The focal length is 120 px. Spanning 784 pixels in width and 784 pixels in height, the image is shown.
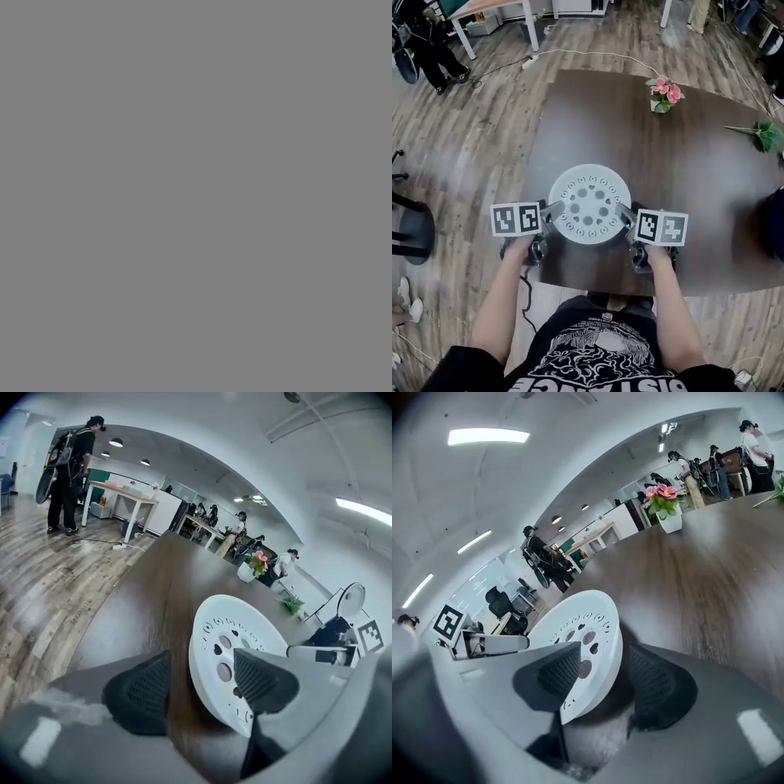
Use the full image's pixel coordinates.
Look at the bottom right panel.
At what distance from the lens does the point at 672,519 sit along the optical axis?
236 mm

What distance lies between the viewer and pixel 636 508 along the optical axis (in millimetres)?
2091

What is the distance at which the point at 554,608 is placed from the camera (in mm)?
257

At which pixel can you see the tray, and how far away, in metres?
(581,630), 0.206 metres

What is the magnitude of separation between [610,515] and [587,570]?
2.492m

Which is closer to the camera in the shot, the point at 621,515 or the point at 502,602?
the point at 502,602

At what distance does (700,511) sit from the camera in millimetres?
253

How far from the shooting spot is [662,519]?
23.4 cm

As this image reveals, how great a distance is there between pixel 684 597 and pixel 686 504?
4.870 meters

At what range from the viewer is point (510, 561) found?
460.5 centimetres

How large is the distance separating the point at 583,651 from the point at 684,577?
0.197m

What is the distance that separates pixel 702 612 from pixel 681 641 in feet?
0.142

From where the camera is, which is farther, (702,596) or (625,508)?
(625,508)

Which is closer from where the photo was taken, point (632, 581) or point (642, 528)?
point (632, 581)

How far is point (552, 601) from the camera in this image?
3.118 meters

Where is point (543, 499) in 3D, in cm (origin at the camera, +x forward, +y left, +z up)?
(274.9, 131.4, 245.8)

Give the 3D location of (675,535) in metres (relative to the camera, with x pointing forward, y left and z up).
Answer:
(0.250, -0.240, 0.149)

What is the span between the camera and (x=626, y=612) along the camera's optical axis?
179mm
